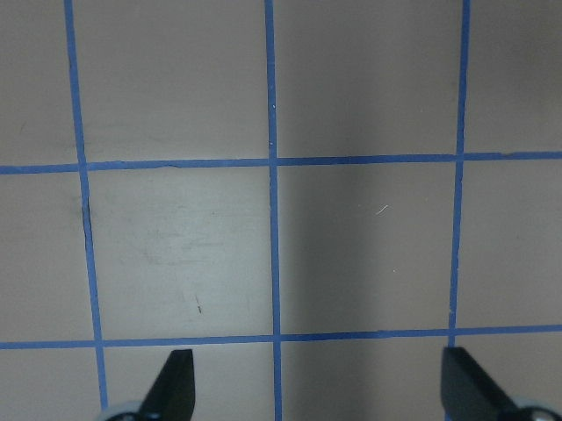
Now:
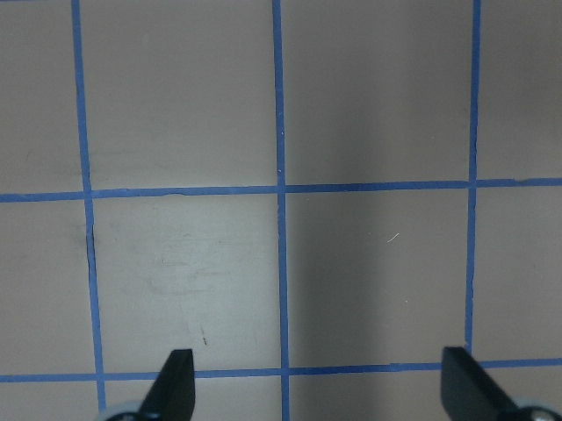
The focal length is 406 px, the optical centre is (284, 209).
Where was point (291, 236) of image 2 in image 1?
[282, 208]
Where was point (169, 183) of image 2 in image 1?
[163, 156]
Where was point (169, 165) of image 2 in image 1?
[162, 138]
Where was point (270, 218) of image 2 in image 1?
[263, 191]
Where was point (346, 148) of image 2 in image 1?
[337, 122]
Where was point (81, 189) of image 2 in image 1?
[76, 162]
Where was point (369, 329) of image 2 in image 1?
[358, 297]
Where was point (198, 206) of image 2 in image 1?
[191, 178]
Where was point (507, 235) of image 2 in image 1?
[493, 207]
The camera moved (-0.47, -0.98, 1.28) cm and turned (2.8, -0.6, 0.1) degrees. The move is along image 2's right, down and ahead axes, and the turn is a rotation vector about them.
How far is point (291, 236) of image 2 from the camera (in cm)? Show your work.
Match in image 1: (282, 208)
Lens distortion: small
With the camera's turn undone = (282, 208) rotated by (-2.8, 0.6, -0.1) degrees = (286, 228)
Shift in y = 228 - 236 = -8 px, too small to triangulate
Depth ≈ 51.8 cm
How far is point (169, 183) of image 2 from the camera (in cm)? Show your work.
Match in image 1: (163, 156)
Lens distortion: small
With the camera's turn undone = (163, 156) rotated by (-2.8, 0.6, -0.1) degrees = (168, 176)
Shift in y = 176 - 183 = -7 px, too small to triangulate
Depth ≈ 51.0 cm
